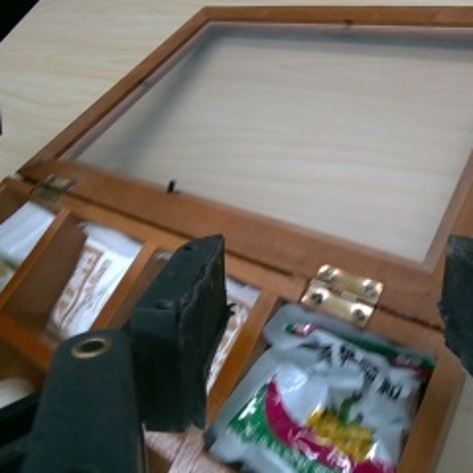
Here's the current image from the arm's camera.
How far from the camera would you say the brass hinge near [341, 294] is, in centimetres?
Somewhere near 14 cm.
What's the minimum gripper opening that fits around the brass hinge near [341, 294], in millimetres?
Close to 15 mm.
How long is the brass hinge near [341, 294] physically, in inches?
Estimated 1 in.
